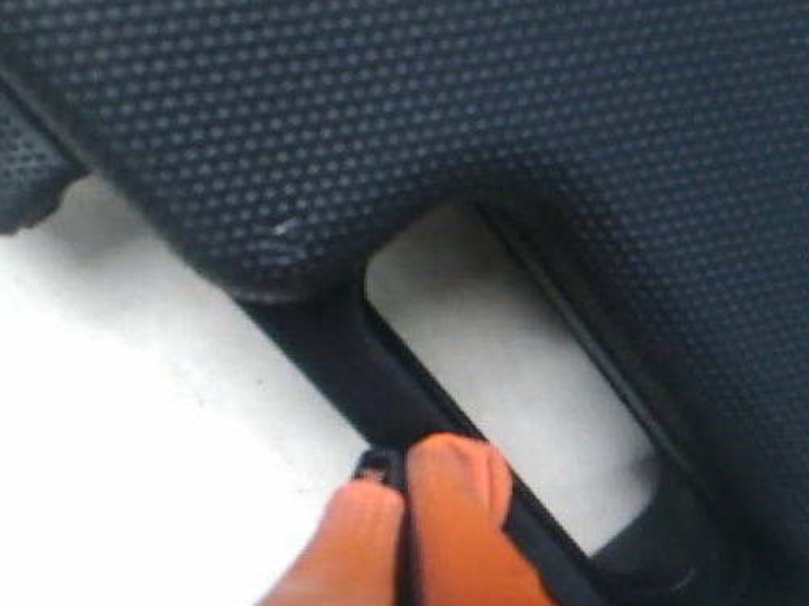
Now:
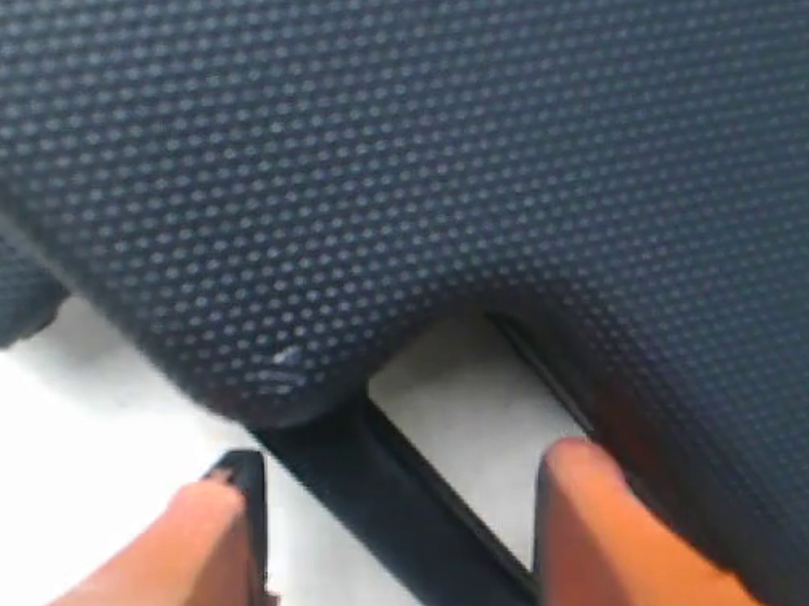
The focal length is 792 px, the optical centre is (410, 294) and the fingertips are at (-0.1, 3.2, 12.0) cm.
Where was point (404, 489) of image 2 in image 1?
[397, 382]
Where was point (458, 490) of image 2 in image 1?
[453, 397]
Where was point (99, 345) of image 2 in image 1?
[99, 241]
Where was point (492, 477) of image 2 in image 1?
[484, 391]
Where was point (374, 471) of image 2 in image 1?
[365, 357]
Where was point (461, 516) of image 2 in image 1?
[459, 418]
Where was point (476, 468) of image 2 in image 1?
[467, 380]
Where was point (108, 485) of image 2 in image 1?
[106, 381]
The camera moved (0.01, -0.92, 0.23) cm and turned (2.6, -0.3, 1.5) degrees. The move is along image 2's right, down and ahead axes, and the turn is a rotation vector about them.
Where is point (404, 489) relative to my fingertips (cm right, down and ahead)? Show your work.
Same point in image 1: (397, 382)
Lens distortion: small
Without the rotation = (397, 382) rotated by (-2.6, 0.3, -1.5) degrees = (404, 419)
Parallax in y = 419 − 489 = -70 px
Pixels from centre = 419 − 294 = 125 px
Depth = (focal length × move down − pixels from centre × move ahead) ÷ parallax = (792 × (-0.92) − 125 × 0.23) ÷ (-70) = (-728.64 − 28.75) ÷ (-70) = -757.39 ÷ (-70) = 10.8 cm
Right of the camera = (x − centre x) × depth ÷ focal length = (404 − 410) × 10.8 ÷ 792 = -0.1 cm
Down from the camera = (y − centre y) × depth ÷ focal length = (489 − 294) × 10.8 ÷ 792 = 2.7 cm
From the fingertips = (right, down, depth) − fingertips = (-0.1, 2.7, 10.8) − (-0.1, 3.2, 12.0) = (0.0, -0.5, -1.2) cm
Between the fingers? yes
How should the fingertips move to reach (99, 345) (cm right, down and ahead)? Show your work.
Same point in image 1: (99, 241)
Lens distortion: small
Without the rotation = (99, 241) rotated by (-2.6, 0.3, -1.5) degrees = (104, 285)
Parallax in y = 285 − 345 = -60 px
Pixels from centre = 285 − 294 = -9 px
Depth = (focal length × move down − pixels from centre × move ahead) ÷ parallax = (792 × (-0.92) − (-9) × 0.23) ÷ (-60) = (-728.64 − (-2.07)) ÷ (-60) = -726.57 ÷ (-60) = 12.1 cm
Right of the camera = (x − centre x) × depth ÷ focal length = (99 − 410) × 12.1 ÷ 792 = -4.8 cm
Down from the camera = (y − centre y) × depth ÷ focal length = (345 − 294) × 12.1 ÷ 792 = 0.8 cm
From the fingertips = (right, down, depth) − fingertips = (-4.8, 0.8, 12.1) − (-0.1, 3.2, 12.0) = (-4.7, -2.4, 0.1) cm
Between the fingers? no
